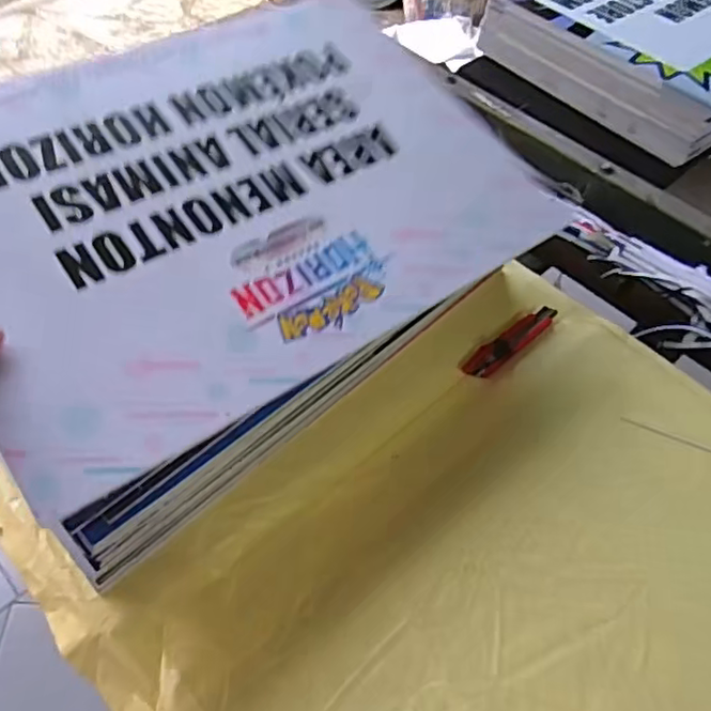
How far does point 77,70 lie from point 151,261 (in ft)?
0.798

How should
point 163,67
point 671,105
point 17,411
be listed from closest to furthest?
point 17,411
point 163,67
point 671,105

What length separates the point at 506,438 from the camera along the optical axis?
0.706 metres

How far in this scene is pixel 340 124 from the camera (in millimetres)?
703

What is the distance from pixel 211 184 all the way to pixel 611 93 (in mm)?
698

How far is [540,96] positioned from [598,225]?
37.8cm

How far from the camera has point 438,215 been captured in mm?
676

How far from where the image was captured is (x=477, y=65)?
44.38 inches

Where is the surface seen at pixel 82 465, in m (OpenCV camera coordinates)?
(-0.200, 0.080, 0.472)

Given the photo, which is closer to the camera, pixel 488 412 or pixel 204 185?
pixel 204 185

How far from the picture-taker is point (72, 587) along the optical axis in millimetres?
560

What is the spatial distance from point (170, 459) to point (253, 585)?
0.159 metres

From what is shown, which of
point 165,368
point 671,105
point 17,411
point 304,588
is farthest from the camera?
point 671,105

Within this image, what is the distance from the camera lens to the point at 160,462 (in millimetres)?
496

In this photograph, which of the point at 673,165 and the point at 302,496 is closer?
the point at 302,496

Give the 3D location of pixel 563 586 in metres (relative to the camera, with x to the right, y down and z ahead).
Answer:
(0.183, 0.204, 0.608)

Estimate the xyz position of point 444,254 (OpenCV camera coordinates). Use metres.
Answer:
(0.087, -0.102, 0.661)

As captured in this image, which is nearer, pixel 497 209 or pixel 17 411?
pixel 17 411

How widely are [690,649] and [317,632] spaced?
31.6 cm

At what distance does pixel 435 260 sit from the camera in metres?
0.656

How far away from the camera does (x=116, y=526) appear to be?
52.1 centimetres

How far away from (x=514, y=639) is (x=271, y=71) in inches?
24.19

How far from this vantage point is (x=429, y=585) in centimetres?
60.5
